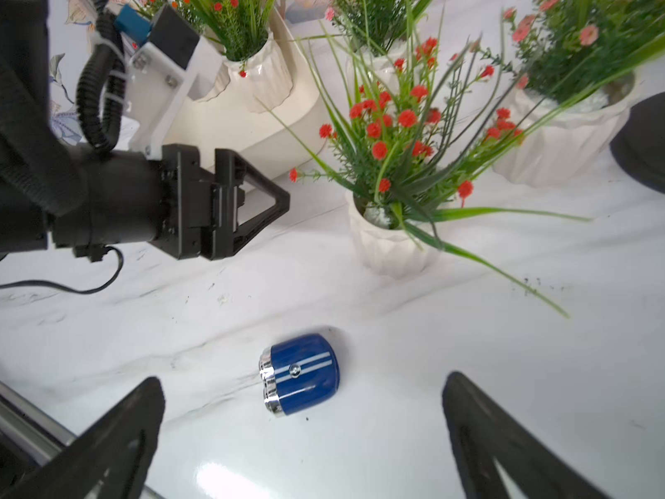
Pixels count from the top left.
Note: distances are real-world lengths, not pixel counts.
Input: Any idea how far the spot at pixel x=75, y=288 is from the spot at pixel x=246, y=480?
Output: Somewhere around 36.7 centimeters.
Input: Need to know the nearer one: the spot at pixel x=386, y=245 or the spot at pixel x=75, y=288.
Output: The spot at pixel x=386, y=245, it seems.
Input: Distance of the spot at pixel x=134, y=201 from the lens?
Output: 15.0 centimeters from the camera.
